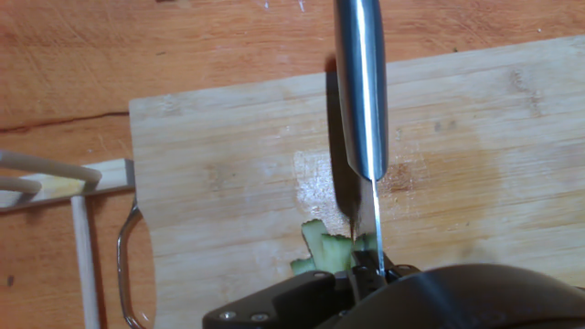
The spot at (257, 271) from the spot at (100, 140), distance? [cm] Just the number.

15.3

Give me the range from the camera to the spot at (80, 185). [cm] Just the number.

28.3

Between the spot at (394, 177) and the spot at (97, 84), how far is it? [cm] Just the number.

23.1

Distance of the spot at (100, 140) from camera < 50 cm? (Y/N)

Y

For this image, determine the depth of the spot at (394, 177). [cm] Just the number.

28.1

